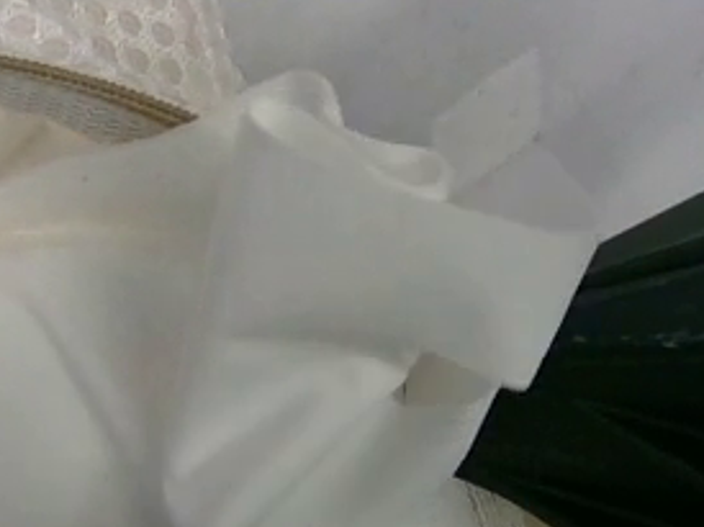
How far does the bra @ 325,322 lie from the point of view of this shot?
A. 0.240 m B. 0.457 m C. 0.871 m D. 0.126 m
D.
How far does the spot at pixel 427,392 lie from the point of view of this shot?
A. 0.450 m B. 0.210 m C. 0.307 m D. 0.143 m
D.
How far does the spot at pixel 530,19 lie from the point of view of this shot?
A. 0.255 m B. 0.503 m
A.
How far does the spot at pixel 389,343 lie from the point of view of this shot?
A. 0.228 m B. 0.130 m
B.
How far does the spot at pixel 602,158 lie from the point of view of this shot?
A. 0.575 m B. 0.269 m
B.
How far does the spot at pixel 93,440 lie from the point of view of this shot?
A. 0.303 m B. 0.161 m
B.
